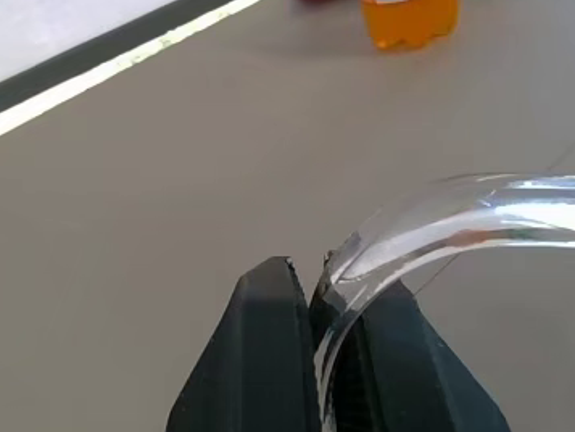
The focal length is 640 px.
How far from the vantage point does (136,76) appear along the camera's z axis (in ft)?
1.720

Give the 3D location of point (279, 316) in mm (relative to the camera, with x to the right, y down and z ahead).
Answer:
(-1, 12, 74)

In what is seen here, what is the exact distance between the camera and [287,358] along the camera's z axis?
0.069 metres

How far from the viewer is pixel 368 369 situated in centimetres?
6.9

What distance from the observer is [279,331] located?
7.2 cm

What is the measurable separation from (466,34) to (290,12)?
19.9 cm

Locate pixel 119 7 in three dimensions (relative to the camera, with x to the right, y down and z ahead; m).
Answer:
(-0.194, -0.241, 0.721)

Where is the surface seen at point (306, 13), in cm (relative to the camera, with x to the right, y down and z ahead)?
(1.6, -17.3, 54.8)

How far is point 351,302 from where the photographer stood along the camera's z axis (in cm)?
7.9

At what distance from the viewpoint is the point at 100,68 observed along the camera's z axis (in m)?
0.725

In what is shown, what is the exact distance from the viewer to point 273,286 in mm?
79

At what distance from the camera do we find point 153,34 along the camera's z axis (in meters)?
0.753

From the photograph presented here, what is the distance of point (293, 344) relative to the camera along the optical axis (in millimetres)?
71
